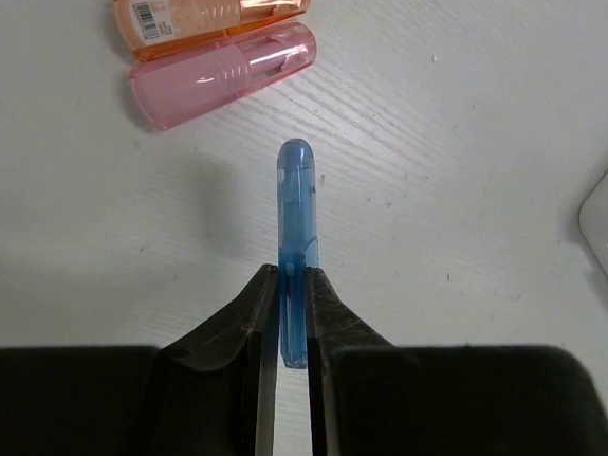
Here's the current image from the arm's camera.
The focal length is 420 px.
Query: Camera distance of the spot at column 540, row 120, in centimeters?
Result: 26.7 cm
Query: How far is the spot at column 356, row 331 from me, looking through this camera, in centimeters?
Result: 8.6 cm
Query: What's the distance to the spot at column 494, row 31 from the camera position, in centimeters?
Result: 24.3 cm
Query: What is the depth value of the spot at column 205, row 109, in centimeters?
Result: 18.0 cm
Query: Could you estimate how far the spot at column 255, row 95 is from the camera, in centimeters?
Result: 19.6 cm
